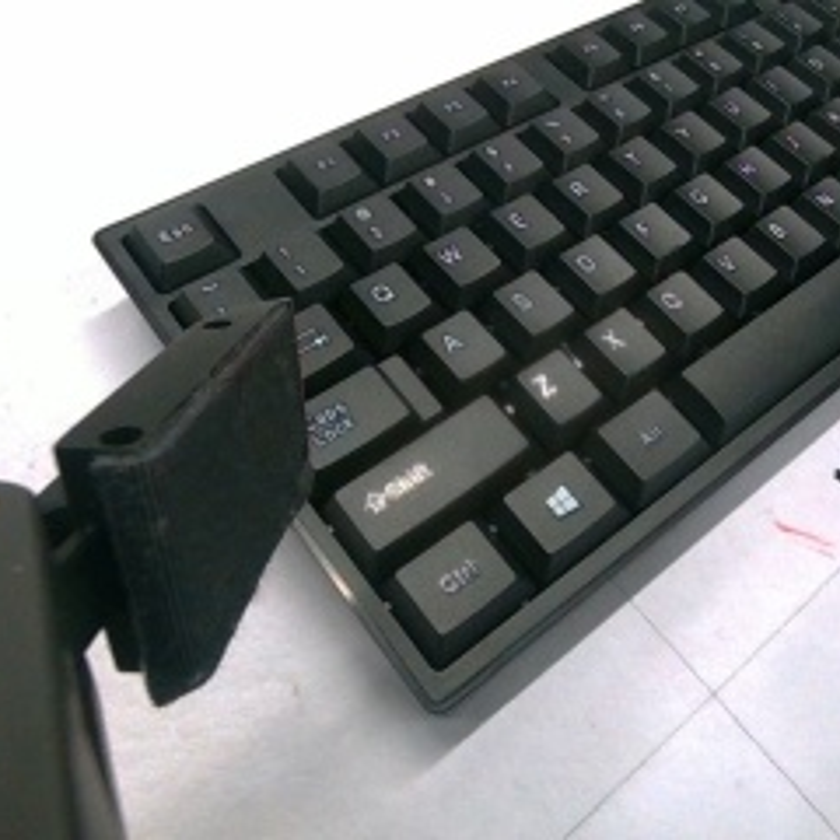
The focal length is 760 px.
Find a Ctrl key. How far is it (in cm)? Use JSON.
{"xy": [460, 589], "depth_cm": 13.1}
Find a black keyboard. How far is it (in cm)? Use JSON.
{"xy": [593, 250], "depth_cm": 17.3}
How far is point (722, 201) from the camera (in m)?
0.185
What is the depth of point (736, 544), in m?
0.160
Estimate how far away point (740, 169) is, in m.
0.192
